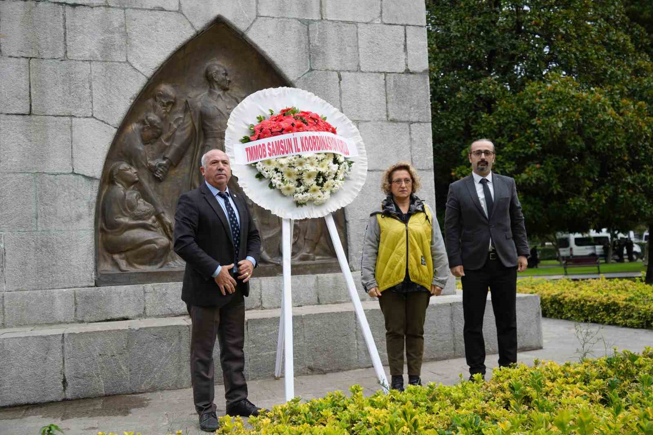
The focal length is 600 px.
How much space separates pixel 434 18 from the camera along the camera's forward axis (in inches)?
603

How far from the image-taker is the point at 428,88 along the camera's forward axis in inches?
279

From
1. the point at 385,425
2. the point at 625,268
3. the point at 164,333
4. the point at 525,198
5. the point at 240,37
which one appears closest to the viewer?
the point at 385,425

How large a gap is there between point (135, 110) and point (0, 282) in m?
2.13

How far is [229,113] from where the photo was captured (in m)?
6.55

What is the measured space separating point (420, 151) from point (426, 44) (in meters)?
1.28

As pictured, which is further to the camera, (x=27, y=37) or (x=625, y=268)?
(x=625, y=268)

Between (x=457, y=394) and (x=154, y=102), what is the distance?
456 centimetres

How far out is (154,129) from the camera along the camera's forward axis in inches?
248

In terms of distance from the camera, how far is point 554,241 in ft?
108

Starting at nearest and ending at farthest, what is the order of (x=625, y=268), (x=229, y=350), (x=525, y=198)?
1. (x=229, y=350)
2. (x=525, y=198)
3. (x=625, y=268)

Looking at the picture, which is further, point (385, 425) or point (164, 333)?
point (164, 333)

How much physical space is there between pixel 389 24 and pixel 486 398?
16.1 ft

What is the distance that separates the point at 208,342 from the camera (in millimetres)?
4359

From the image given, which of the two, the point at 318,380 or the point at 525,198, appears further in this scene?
the point at 525,198

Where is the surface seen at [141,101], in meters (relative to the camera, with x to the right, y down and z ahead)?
(-1.95, -1.22, 6.32)

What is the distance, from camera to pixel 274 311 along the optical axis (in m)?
6.21

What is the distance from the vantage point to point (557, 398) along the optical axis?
3236 millimetres

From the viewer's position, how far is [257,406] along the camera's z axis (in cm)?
474

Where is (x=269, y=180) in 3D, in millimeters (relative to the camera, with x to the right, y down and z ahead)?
(-442, -290, 4652)

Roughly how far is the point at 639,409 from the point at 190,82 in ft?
17.5

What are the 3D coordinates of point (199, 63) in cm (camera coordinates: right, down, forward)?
(-139, -169, 656)

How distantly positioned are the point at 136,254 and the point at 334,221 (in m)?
2.15
